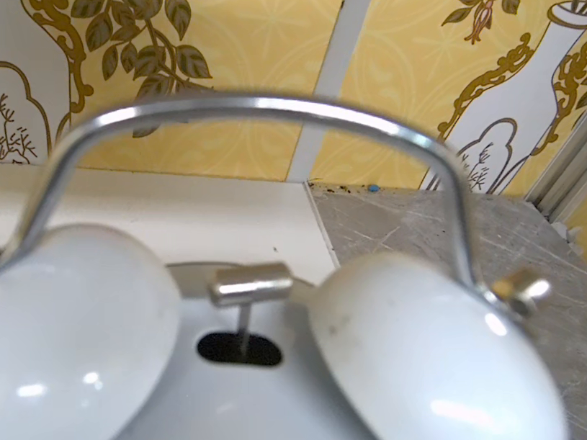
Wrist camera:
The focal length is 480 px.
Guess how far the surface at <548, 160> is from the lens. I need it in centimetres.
Approximately 70.5cm.
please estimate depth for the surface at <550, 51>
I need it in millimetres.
It's 601mm away.
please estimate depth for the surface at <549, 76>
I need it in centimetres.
It's roughly 62.1cm from the lens.
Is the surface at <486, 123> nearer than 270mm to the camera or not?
No
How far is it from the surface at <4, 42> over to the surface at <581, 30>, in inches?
About 23.0in apart.
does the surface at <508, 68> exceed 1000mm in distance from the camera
No
